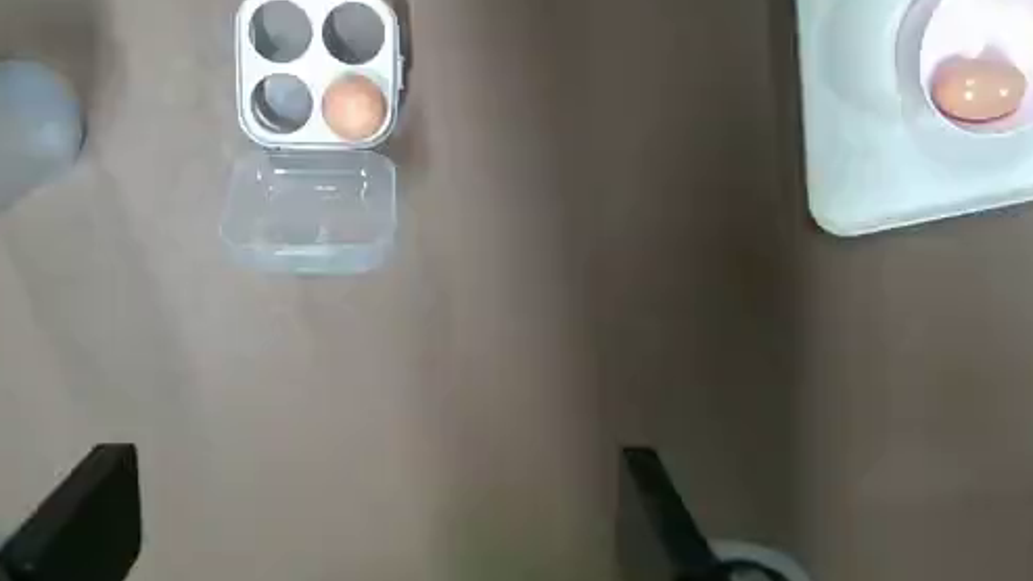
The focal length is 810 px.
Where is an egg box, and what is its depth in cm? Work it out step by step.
Pixel: (314, 70)
Opposite edges: (240, 125), (388, 134)
Size in the image = sqrt((388 - 240)**2 + (134 - 125)**2) = 148 px
Actual size ~ 9.8 cm
Depth = focal length * actual size / size in the image = 810 * 9.8 / 148 = 53.6 cm
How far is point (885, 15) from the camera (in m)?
0.567
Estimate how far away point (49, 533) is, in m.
0.109
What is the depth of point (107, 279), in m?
0.584
